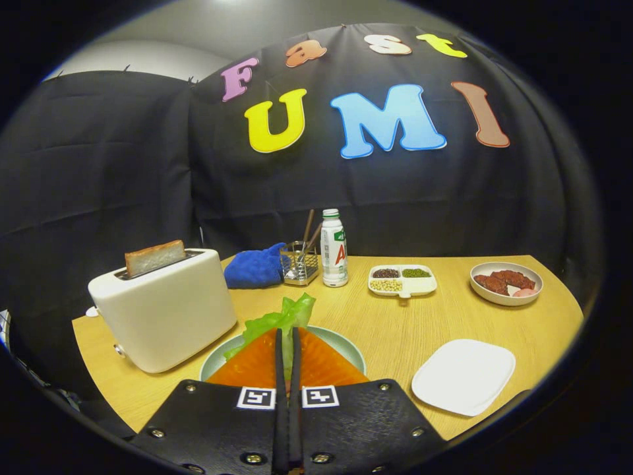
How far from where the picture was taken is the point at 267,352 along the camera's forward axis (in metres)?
0.10

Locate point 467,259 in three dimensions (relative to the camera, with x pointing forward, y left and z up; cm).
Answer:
(56.9, -49.0, -7.3)

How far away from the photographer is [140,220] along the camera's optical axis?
2.610ft

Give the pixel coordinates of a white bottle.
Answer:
[333, 249]

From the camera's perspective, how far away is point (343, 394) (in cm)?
6.0

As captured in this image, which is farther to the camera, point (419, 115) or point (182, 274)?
point (419, 115)

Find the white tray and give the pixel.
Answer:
(463,376)

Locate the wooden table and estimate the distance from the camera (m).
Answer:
(390, 322), 0.336 m

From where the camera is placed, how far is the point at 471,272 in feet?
1.38

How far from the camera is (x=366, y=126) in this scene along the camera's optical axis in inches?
24.46

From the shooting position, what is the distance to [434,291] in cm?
41.8

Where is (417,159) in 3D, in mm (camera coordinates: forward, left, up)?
(585, -323, 278)

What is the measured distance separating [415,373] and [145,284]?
364 millimetres

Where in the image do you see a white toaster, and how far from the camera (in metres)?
[163, 311], 0.212 metres

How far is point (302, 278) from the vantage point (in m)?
0.53

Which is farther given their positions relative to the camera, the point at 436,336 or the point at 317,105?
the point at 317,105

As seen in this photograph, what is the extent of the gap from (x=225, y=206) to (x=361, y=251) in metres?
0.65

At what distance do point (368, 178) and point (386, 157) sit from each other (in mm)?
102

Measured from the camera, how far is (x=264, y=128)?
2.530ft

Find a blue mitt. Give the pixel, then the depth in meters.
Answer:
(256, 266), 0.544 meters

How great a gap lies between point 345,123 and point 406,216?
16.11 inches

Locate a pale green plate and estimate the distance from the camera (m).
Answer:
(348, 347), 0.256 m

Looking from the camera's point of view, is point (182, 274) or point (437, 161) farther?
point (437, 161)
